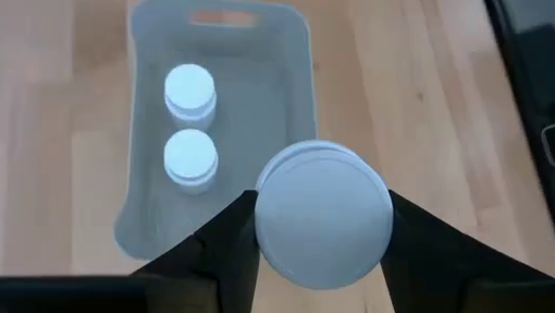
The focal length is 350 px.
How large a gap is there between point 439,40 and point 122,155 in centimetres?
35.9

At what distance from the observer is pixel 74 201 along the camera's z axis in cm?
30.4

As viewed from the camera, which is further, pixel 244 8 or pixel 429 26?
pixel 429 26

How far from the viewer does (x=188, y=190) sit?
0.291 meters

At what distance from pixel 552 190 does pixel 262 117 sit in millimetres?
320

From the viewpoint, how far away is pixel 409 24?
394 millimetres

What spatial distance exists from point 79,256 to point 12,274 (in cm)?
5.0

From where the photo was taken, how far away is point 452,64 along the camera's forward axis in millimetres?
389

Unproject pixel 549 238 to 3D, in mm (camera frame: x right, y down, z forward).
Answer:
(281, 85, 355)

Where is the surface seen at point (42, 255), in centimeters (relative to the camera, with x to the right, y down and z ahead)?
(-19.0, 8.0, 29.2)

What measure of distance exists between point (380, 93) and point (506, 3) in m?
0.218

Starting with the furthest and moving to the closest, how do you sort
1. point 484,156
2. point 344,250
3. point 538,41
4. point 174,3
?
point 538,41 > point 484,156 > point 174,3 > point 344,250

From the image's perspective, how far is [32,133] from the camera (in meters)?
0.312

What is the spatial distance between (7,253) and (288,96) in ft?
0.896

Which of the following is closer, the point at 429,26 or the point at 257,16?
the point at 257,16

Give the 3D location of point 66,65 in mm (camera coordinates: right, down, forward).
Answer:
(-197, -85, 331)

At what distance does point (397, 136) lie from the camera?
1.176 feet

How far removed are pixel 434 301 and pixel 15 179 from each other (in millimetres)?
344

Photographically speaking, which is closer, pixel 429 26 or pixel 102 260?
pixel 102 260

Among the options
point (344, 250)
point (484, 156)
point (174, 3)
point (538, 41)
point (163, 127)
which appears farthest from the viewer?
point (538, 41)

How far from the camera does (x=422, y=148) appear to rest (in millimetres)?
359

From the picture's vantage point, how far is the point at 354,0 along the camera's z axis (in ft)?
1.285

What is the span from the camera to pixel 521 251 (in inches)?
13.68
